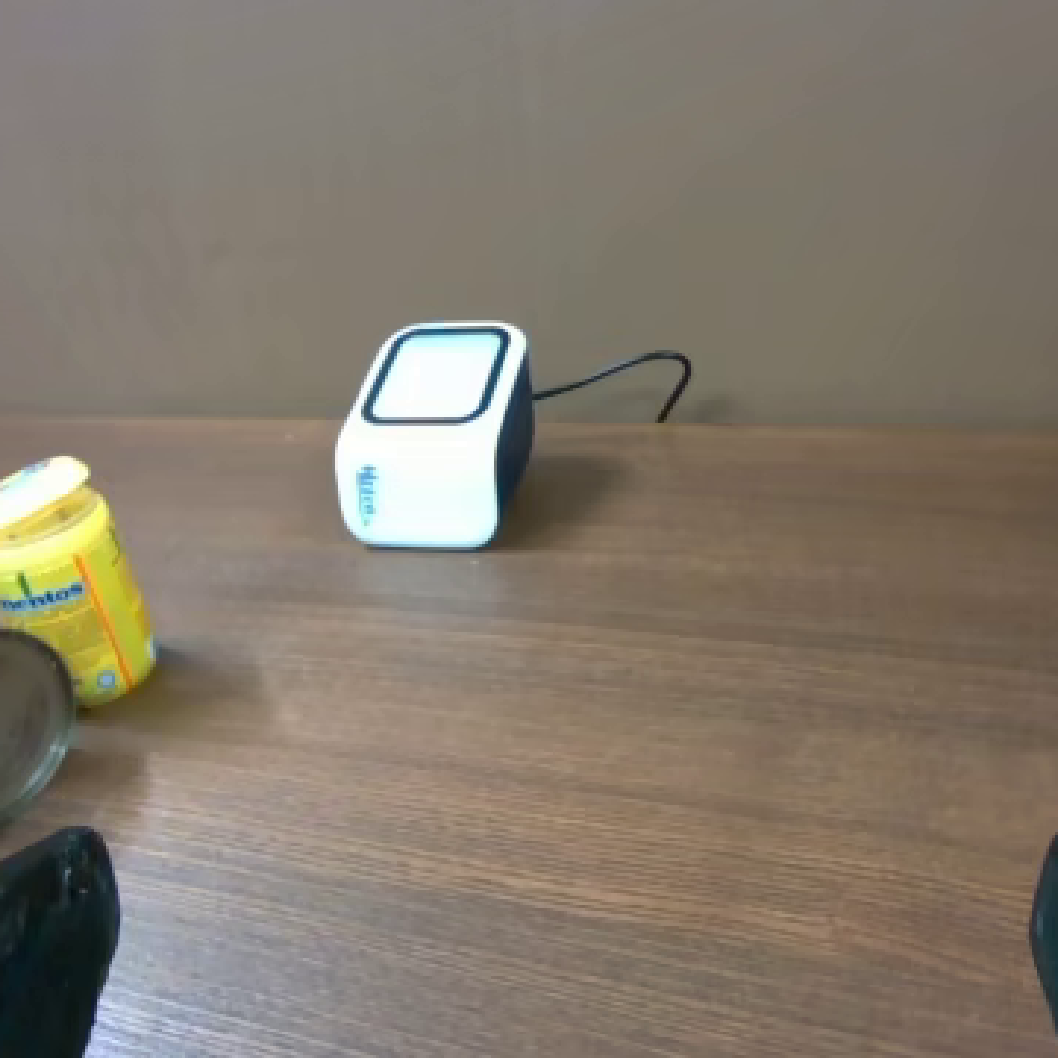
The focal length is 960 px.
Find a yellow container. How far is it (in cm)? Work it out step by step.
Position in the image: (39, 542)
Endpoints: (9, 476), (118, 694)
Apparent size = √((118 - 9)² + (694 - 476)²) = 244 px
Physical size ≈ 10.3 cm
Distance from the camera = focal length × physical size / apparent size = 960 × 10.3 / 244 = 40.5 cm
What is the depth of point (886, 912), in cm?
29.1
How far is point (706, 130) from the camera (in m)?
0.553
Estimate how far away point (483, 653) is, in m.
0.429
